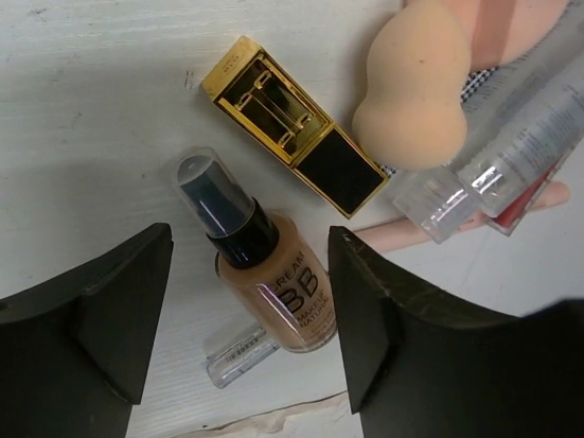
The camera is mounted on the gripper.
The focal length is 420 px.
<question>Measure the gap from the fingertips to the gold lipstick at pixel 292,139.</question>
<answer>Roughly 0.037 metres.</answer>
